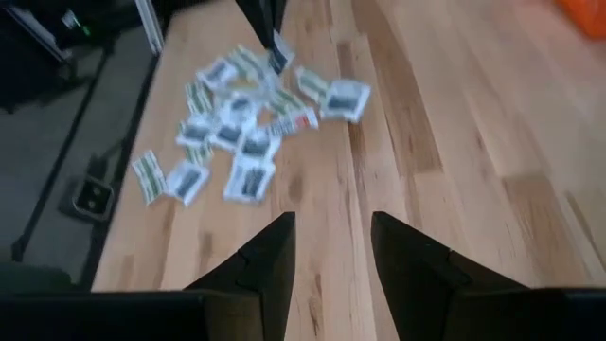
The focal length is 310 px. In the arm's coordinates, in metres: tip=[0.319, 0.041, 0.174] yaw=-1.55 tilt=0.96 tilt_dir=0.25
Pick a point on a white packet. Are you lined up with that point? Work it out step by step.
White packet: pixel (187, 176)
Spot straight below the gripper: (389, 302)
Offset right in the image: about -0.228 m
Offset up in the image: about 0.156 m
Image right, in the arm's axes = (cos(yaw), sin(yaw)) = (cos(-1.55), sin(-1.55)) = (0.021, -1.000)
Image up, in the arm's axes = (-sin(yaw), cos(yaw)) = (1.000, 0.021)
Move = offset right * image right + offset up * image up = -0.228 * (0.021, -1.000) + 0.156 * (1.000, 0.021) = (0.151, 0.231) m
New position = tip + move = (0.319, 0.041) + (0.151, 0.231) = (0.470, 0.272) m
Distance to move = sqrt(0.151^2 + 0.231^2) = 0.276 m
Lined up (within 0.02 m)? 0.276 >= 0.02, so no
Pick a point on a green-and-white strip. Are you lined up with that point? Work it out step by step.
Green-and-white strip: pixel (199, 155)
Spot straight below the gripper: (389, 302)
Offset right in the image: about -0.217 m
Offset up in the image: about 0.186 m
Image right, in the arm's axes = (cos(yaw), sin(yaw)) = (cos(-1.55), sin(-1.55)) = (0.021, -1.000)
Image up, in the arm's axes = (-sin(yaw), cos(yaw)) = (1.000, 0.021)
Move = offset right * image right + offset up * image up = -0.217 * (0.021, -1.000) + 0.186 * (1.000, 0.021) = (0.181, 0.221) m
New position = tip + move = (0.319, 0.041) + (0.181, 0.221) = (0.500, 0.262) m
Distance to move = sqrt(0.181^2 + 0.221^2) = 0.286 m
Lined up (within 0.02 m)? 0.286 >= 0.02, so no
